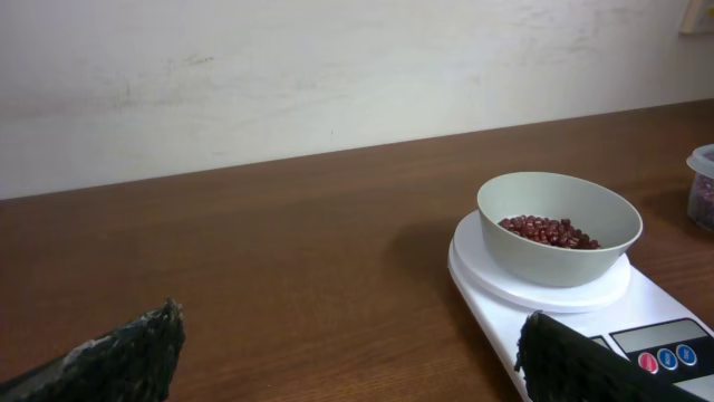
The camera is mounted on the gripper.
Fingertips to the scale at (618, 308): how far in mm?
276
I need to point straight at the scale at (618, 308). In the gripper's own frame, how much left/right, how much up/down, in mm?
202 to the right, 124 down
